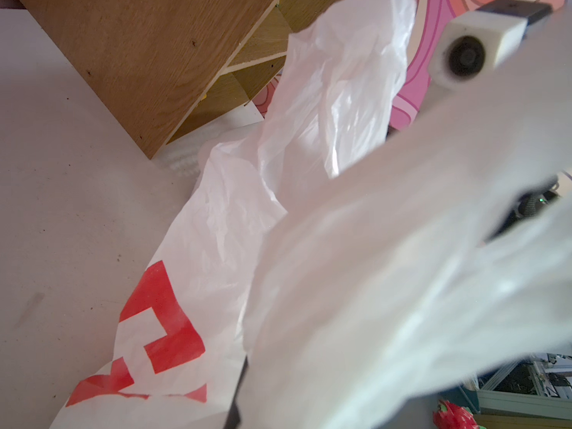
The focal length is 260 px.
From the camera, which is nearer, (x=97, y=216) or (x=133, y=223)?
(x=97, y=216)

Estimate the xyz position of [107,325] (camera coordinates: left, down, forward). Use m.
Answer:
(0.186, 0.108, 0.250)

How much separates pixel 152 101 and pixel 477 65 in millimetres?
318

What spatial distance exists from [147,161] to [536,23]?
389mm

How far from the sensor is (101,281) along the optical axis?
0.26 m

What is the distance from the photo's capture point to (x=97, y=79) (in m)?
0.32

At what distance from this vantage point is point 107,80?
31.4 cm

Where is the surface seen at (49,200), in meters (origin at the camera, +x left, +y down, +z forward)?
(0.250, -0.014, 0.249)

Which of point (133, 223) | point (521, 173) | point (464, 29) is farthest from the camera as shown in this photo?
point (133, 223)

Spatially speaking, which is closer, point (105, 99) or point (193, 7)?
point (193, 7)

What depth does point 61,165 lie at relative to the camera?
27.0 cm

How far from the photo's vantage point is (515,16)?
5.66 inches

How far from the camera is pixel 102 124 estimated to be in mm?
324

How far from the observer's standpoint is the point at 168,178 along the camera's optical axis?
1.225 ft

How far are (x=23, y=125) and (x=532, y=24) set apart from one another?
424mm

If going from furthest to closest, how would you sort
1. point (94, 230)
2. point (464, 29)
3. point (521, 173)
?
point (94, 230) > point (464, 29) > point (521, 173)

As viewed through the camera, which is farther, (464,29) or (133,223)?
(133,223)

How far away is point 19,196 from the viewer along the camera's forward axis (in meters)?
0.23

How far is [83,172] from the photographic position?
0.28 metres

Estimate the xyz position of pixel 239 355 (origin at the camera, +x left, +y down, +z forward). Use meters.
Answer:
(0.019, 0.052, 0.100)

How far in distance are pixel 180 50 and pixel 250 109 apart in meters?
0.36

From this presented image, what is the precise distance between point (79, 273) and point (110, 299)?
0.04 meters

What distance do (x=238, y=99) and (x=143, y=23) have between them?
0.31 metres
